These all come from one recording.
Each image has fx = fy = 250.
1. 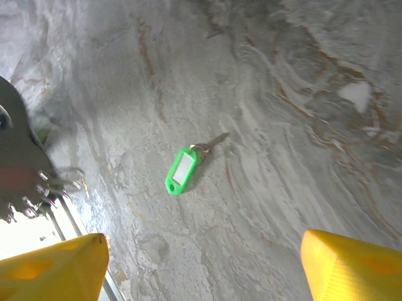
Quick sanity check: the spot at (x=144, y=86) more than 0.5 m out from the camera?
no
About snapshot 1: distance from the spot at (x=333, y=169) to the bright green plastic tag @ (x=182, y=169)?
about 0.126 m
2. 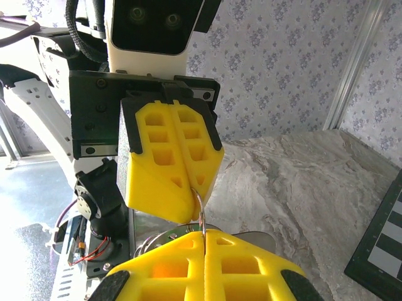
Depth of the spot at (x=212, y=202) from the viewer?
about 0.549 m
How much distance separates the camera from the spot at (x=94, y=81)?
about 0.136 m
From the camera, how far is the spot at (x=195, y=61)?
about 0.655 m
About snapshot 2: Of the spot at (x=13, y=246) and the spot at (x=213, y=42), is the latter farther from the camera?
yes
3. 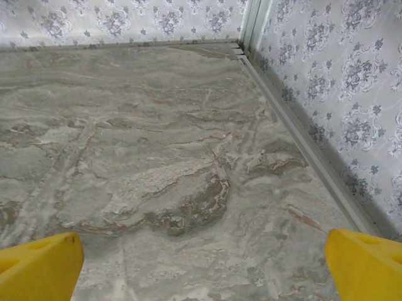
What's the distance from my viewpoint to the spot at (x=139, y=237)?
about 0.271 m
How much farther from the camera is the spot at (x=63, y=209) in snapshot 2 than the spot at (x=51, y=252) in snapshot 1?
0.439 m
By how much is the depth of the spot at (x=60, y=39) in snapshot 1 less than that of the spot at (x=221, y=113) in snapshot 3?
0.085 m
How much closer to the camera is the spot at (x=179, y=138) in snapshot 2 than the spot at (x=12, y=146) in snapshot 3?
0.203 m
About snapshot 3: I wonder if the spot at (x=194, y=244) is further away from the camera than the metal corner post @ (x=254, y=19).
no
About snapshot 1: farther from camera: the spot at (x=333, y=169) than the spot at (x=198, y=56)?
no
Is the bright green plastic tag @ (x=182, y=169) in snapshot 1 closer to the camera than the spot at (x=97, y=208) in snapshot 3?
yes
